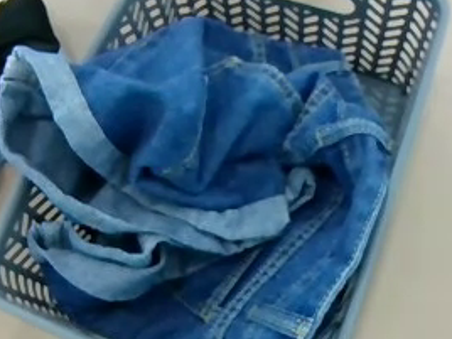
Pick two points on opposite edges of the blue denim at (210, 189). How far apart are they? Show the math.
Actual span ~ 20.5 cm
Edges: (26, 176), (382, 202)
Span in pixels = sqrt((382 - 26)**2 + (202 - 176)**2) = 357 px
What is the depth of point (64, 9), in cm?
55.2
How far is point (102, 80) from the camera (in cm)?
31.5
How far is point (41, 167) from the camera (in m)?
0.36
